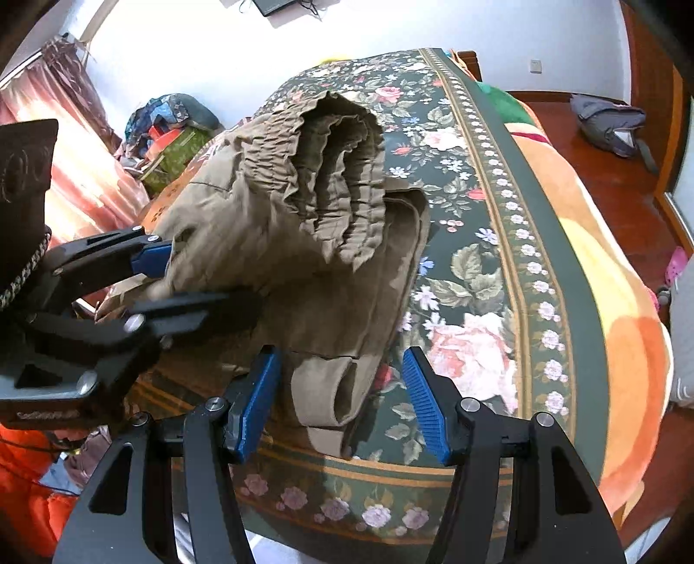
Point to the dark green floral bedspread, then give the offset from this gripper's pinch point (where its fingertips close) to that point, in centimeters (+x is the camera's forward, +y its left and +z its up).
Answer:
(477,269), offset (3.1, -9.0, 4.9)

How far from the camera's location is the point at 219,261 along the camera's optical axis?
0.307 feet

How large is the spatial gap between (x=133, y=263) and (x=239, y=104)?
1849 millimetres

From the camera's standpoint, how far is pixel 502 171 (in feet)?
0.71

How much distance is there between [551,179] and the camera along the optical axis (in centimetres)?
19.1

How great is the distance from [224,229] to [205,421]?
6.6 centimetres

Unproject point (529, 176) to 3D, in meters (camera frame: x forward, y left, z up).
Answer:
(0.198, -0.188, 0.111)

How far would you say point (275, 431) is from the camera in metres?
0.10

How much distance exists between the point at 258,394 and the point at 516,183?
265 millimetres

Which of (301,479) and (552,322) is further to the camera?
(552,322)

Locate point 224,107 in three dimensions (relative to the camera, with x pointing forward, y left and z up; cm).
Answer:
(140.2, 78.9, 123.3)

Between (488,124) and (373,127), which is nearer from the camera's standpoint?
(373,127)

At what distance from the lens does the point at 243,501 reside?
85 millimetres

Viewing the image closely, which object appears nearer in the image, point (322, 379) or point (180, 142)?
point (322, 379)

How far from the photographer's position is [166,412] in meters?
0.11

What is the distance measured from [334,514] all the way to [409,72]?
0.58 meters

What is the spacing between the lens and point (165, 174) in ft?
4.53

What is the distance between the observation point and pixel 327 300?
132 millimetres

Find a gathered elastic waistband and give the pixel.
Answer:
[304, 218]
